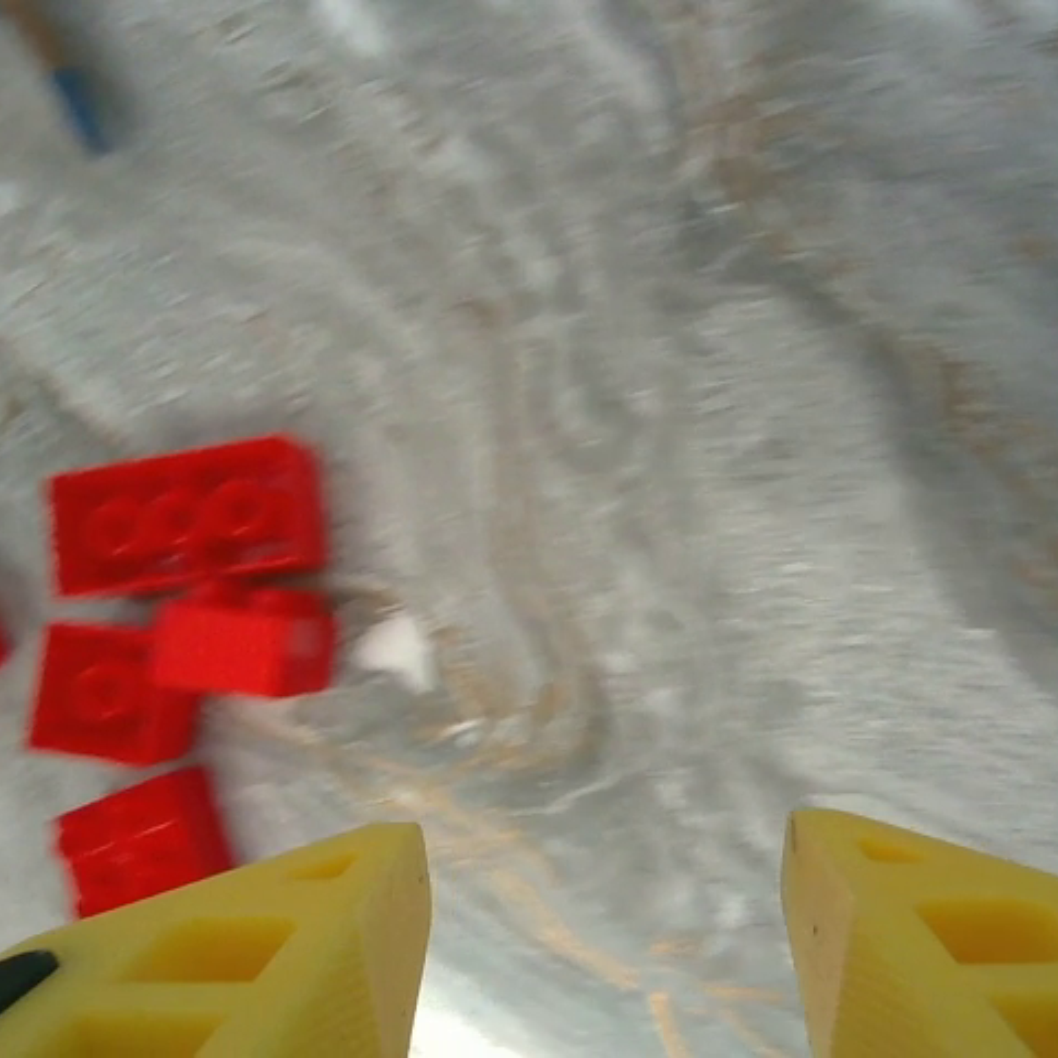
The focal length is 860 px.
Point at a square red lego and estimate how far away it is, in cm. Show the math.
Location: (100, 706)
Opposite edges: (40, 680), (196, 707)
Size in pixels = √((196 - 40)² + (707 - 680)²) = 158 px
Actual size ≈ 3.7 cm
Depth = focal length × actual size / size in pixels = 860 × 3.7 / 158 = 20.1 cm
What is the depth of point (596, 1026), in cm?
20.7
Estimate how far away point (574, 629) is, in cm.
21.8
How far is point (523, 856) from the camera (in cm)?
21.3
